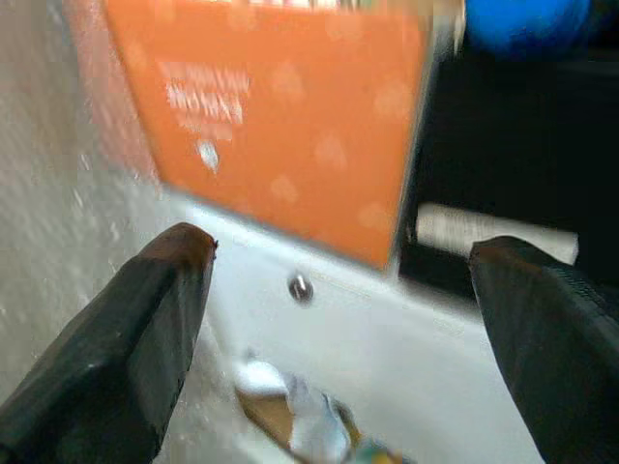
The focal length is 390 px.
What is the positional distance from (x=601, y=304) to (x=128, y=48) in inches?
11.70

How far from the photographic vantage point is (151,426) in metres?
0.066

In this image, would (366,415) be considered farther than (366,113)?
Yes

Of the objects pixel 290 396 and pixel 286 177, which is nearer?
pixel 286 177

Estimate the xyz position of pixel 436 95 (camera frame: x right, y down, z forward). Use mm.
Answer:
(59, -61, 180)

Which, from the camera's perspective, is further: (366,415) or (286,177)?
(366,415)

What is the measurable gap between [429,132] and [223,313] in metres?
0.247

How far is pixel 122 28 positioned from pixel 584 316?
30.0 centimetres

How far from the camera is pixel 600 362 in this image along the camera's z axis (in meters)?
0.058

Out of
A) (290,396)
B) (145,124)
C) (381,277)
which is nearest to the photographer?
(381,277)

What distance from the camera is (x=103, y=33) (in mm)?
267

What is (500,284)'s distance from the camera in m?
0.086

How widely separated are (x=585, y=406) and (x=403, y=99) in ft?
0.512

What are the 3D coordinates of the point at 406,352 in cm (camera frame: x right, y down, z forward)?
(6.5, 8.4, 26.3)

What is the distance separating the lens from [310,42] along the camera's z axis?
201 millimetres

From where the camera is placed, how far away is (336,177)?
22.9 cm

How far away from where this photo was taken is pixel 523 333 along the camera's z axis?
77 mm

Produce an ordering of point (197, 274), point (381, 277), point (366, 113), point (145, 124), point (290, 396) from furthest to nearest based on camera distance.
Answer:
point (290, 396) > point (145, 124) > point (381, 277) > point (366, 113) > point (197, 274)

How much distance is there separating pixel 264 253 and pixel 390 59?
0.163m

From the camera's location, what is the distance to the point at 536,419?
0.074 meters

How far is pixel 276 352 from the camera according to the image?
1.130ft

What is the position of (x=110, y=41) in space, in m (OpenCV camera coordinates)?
(-0.137, -0.129, 0.268)

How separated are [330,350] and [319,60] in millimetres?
209
